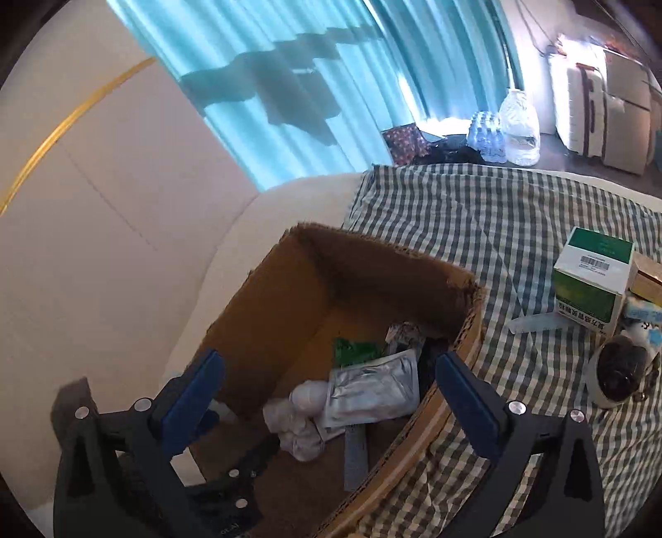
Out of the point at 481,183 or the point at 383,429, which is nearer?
the point at 383,429

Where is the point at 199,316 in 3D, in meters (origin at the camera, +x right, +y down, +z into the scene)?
(-0.328, 0.098, 0.572)

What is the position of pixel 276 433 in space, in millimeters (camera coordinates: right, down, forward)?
(-72, 207, 288)

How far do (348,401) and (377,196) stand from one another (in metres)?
0.368

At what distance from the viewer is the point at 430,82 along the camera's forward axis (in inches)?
55.44

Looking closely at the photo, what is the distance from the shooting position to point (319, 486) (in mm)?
238

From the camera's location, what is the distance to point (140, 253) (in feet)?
1.580

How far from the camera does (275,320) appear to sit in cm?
32.2

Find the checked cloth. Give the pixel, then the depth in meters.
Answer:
(496, 215), 0.315 meters

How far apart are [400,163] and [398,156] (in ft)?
0.178

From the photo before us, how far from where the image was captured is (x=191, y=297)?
60.9 cm

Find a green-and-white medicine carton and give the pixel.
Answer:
(589, 282)

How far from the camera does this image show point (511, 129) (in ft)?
3.189

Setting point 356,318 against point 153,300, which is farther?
point 153,300

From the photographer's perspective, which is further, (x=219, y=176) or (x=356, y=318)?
(x=219, y=176)

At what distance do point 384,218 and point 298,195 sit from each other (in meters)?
0.271

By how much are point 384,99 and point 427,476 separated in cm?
185.6

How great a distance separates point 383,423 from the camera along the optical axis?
25.5 cm

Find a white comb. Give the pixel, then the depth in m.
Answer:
(531, 323), 0.229 m

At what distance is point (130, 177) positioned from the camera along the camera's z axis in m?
0.423
